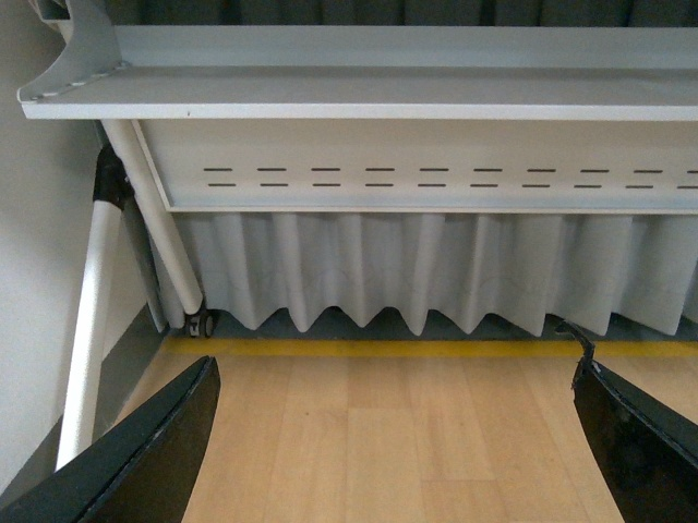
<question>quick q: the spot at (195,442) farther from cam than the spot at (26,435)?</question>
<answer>No</answer>
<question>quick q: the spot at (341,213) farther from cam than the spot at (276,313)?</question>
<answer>No</answer>
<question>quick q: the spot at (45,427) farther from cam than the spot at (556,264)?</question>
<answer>No</answer>
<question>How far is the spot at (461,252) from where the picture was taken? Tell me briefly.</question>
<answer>847 mm from the camera.</answer>
